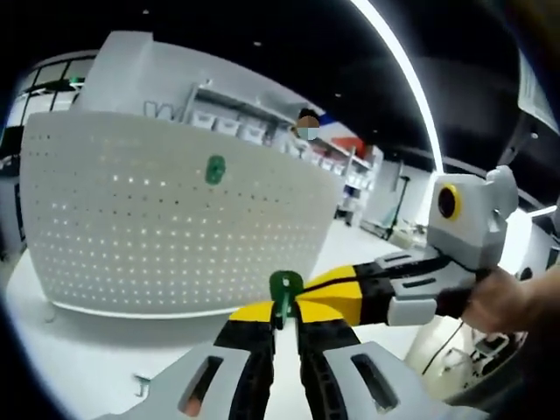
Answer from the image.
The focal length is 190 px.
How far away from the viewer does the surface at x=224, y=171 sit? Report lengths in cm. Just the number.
27.6
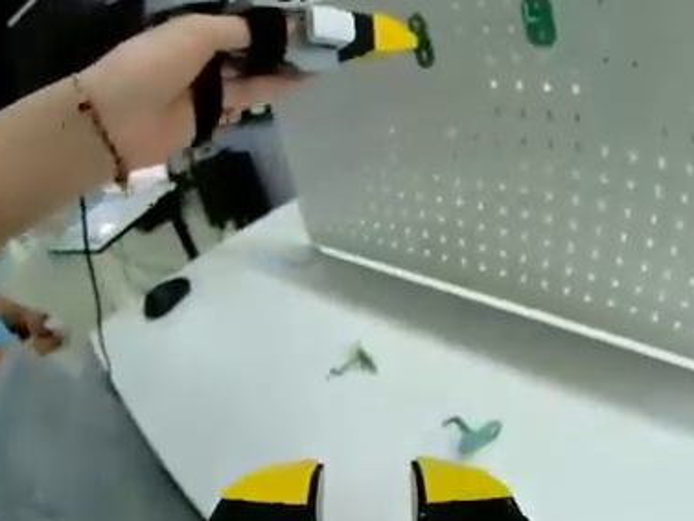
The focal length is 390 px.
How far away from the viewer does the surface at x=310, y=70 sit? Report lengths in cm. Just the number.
22.6
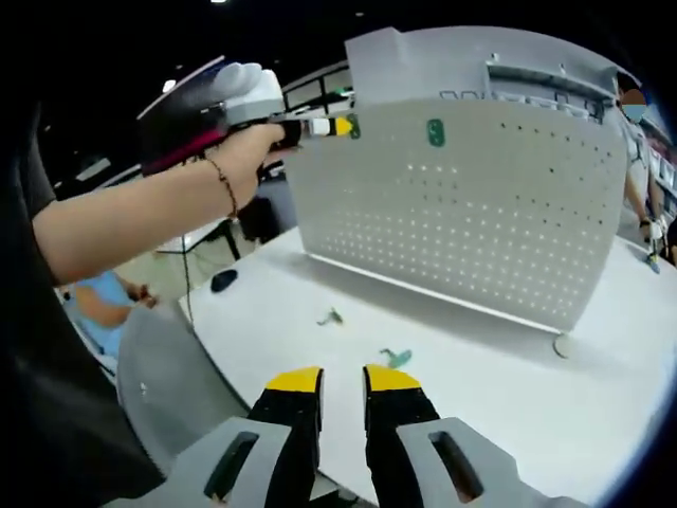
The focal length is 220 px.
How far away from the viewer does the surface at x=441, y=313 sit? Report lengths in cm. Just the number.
39.4
